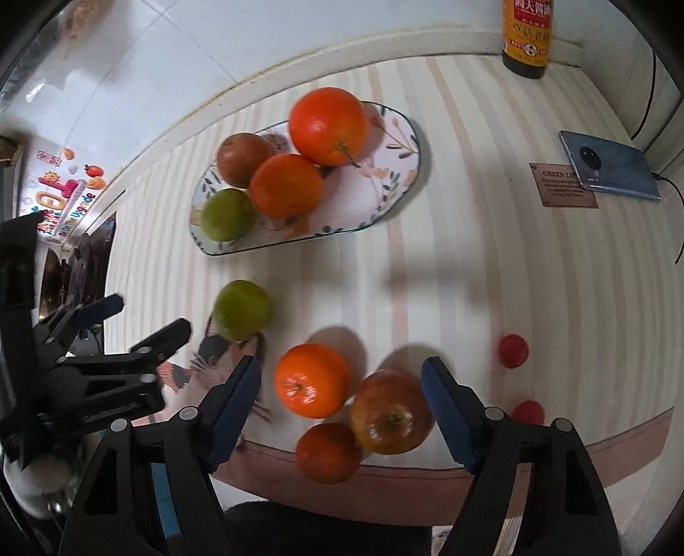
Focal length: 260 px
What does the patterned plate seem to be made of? It seems to be made of glazed ceramic.
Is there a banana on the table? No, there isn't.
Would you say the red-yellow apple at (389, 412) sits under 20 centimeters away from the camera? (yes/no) yes
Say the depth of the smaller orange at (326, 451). 17.0 centimeters
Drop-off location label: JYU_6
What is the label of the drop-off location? JYU_6
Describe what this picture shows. A robot gripper is above a striped tabletop with round fruit on it and on a patterned plate, with a phone and a bottle near the far edge.
